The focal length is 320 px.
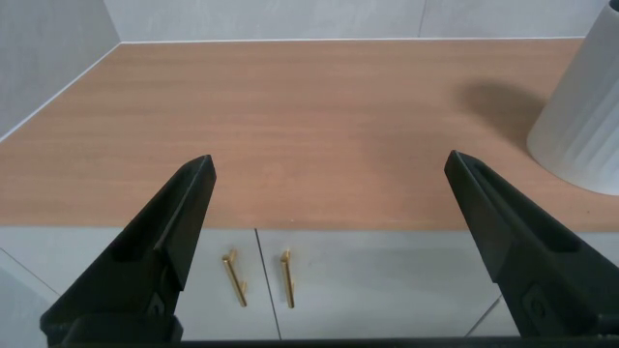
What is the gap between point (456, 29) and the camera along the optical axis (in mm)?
813

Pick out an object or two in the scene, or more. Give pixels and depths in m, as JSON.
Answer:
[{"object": "holder", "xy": [585, 106], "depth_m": 0.389}]

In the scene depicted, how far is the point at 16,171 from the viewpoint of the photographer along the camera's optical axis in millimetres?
472

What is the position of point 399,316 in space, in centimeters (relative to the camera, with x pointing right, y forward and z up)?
(19.6, 67.4, -29.9)

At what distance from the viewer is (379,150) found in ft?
1.619

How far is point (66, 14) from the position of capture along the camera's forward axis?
67.4cm

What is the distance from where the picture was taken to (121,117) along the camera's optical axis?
571mm

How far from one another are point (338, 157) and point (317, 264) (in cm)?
16.6

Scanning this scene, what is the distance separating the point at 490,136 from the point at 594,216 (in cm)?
17.9

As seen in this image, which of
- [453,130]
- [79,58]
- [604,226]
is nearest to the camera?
[604,226]

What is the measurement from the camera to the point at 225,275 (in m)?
0.508

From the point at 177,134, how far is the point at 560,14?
3.129 ft

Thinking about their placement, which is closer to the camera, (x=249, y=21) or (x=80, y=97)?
(x=80, y=97)

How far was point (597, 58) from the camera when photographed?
36.9cm

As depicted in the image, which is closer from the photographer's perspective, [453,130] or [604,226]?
[604,226]

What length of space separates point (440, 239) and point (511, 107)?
333 millimetres

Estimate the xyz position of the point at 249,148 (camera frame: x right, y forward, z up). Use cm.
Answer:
(-9.5, 50.1, 4.7)

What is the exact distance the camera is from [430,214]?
15.77 inches
